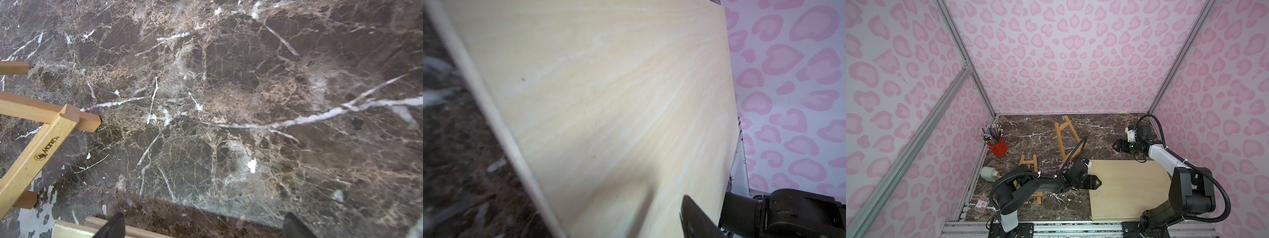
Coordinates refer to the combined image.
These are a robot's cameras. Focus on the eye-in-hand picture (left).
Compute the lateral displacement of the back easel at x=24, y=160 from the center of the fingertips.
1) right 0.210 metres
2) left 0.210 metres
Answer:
2
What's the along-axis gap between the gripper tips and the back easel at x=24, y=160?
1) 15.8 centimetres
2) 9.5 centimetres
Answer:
2
